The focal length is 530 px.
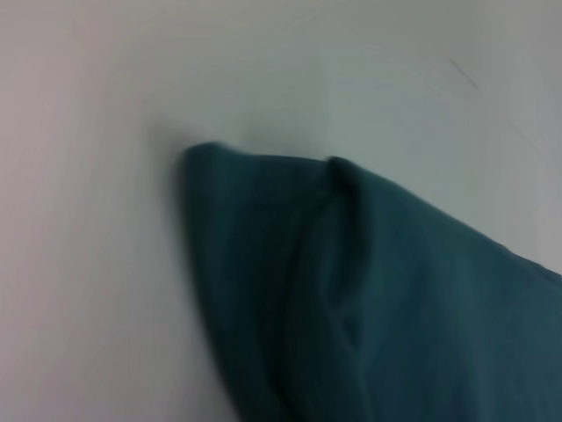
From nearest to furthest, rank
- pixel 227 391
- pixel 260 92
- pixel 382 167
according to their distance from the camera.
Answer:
pixel 227 391 → pixel 260 92 → pixel 382 167

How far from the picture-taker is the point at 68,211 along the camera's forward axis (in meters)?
0.162

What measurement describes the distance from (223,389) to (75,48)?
0.409 feet

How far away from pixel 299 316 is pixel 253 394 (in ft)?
0.123

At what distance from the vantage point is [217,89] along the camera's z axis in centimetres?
22.3

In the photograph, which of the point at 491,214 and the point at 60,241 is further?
the point at 491,214

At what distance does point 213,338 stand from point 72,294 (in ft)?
0.173

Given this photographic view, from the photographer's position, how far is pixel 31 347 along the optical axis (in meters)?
0.143

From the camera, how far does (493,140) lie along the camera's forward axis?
0.441m

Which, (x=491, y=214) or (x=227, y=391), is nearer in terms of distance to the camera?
(x=227, y=391)

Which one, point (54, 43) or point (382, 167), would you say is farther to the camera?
point (382, 167)

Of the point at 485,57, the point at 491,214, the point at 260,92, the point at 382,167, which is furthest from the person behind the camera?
the point at 485,57

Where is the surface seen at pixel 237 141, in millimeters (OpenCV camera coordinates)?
(-16, -30, 223)

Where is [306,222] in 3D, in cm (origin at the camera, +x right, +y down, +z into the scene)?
(1.3, 0.4, 23.5)

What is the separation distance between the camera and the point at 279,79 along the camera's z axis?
0.831 ft

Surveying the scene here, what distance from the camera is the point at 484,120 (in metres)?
0.439

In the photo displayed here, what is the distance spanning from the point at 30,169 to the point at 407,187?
0.709ft

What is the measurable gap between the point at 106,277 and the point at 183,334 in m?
0.033

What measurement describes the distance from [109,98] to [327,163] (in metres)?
0.114

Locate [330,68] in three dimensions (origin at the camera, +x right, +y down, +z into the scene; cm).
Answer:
(2.9, -7.9, 28.8)

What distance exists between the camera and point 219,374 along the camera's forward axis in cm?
18.5

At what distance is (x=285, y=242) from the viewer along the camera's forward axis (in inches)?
8.88

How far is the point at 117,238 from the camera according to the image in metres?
0.171
